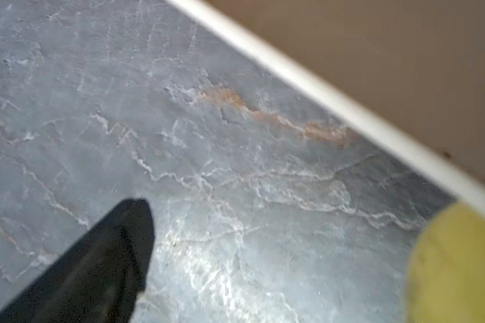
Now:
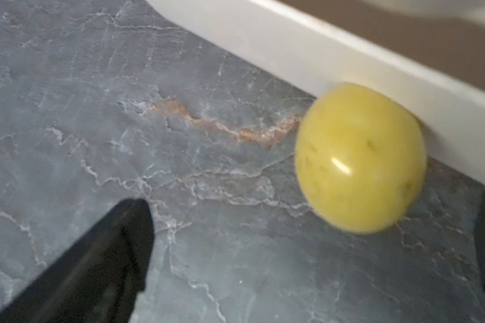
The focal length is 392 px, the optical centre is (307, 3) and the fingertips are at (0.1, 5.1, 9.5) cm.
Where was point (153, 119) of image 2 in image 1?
[205, 108]
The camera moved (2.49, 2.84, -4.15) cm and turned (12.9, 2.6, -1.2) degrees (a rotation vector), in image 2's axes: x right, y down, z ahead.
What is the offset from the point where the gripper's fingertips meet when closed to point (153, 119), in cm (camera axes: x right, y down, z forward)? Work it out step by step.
Match in image 1: (205, 108)
Lens distortion: small
With the camera's turn undone = (205, 108) rotated by (-12.9, -2.6, 1.2) degrees = (172, 210)
Parallax in y = 210 - 119 = 91 px
Pixels from centre = 210 - 3 = 207 px
Depth = (focal length · move down - pixels from centre · move ahead) / parallax = (392 · 2.84 - 207 · (-4.15)) / 91 = (1113.28 - (-859.05)) / 91 = 1972.33 / 91 = 21.7 cm
Right of the camera ≈ -8.5 cm
Down from the camera ≈ 6.0 cm
Offset = (right, down, depth) - fingertips = (-8.5, 6.0, 21.7) - (0.1, 5.1, 9.5) = (-8.6, 0.9, 12.2) cm
Between the fingers? no
